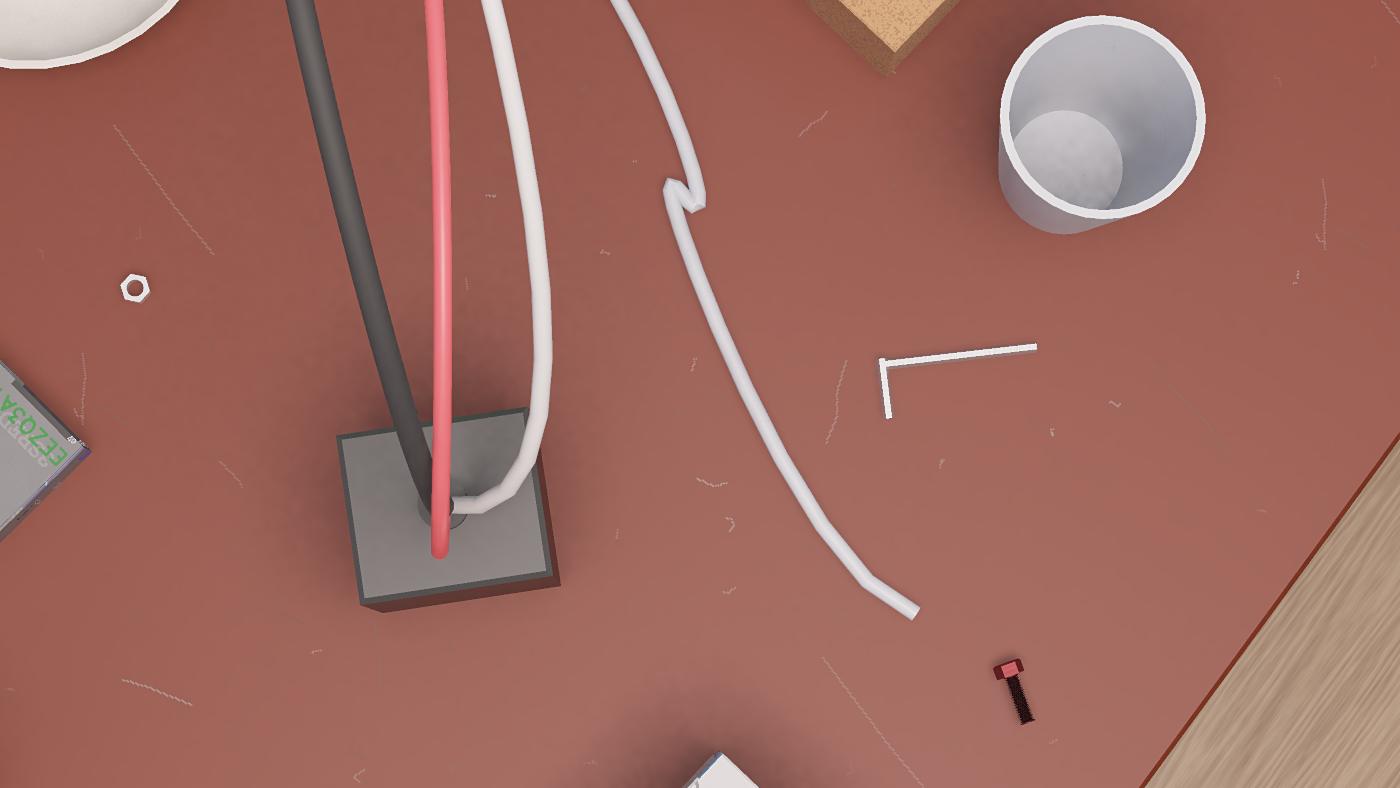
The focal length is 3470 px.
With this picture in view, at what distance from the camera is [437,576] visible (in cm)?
117.9

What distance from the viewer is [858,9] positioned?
124.8cm

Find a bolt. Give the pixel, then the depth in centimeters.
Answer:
[1015,688], 127.3 centimeters

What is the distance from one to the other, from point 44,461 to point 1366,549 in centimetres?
114.9

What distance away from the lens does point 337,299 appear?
129.0 cm

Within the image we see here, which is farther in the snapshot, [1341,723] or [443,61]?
[1341,723]

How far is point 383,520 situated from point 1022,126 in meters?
0.291

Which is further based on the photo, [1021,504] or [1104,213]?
[1021,504]

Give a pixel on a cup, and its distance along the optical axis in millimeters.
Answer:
[1097, 124], 1295 millimeters

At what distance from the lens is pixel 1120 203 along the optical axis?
4.141ft

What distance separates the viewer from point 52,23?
4.226 feet

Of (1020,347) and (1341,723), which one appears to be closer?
(1020,347)

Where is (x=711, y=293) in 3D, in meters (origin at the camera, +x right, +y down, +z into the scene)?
(0.004, -0.037, 1.287)

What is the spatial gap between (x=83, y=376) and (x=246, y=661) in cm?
12.2

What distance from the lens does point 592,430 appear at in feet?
4.221

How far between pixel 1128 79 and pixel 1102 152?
2.47 inches

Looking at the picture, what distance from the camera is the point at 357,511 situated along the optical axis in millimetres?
1181

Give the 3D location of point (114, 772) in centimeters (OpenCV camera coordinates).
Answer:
(-21.5, 13.9, 127.3)

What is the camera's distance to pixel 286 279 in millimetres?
1290
